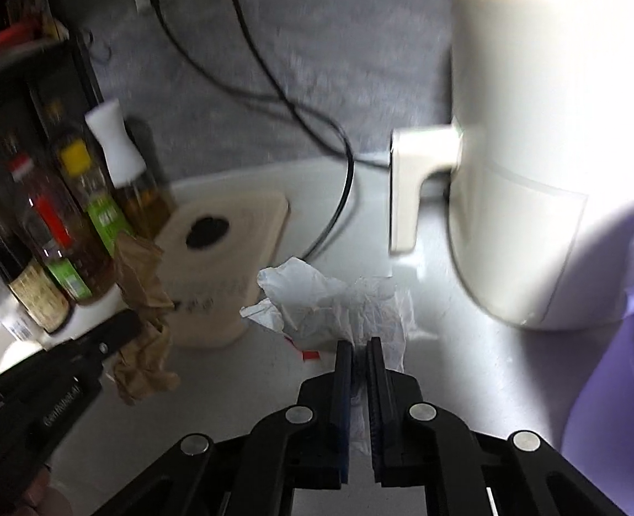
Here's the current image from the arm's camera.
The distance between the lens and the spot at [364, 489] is 183 mm.
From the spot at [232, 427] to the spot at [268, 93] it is 345 mm.
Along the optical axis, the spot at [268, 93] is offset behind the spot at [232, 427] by 125 mm.
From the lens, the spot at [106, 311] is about 372 mm away.
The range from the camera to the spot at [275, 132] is 397 mm.
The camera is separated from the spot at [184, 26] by 308 mm.
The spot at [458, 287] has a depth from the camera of 288 mm.
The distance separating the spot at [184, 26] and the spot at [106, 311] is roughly 357 mm.
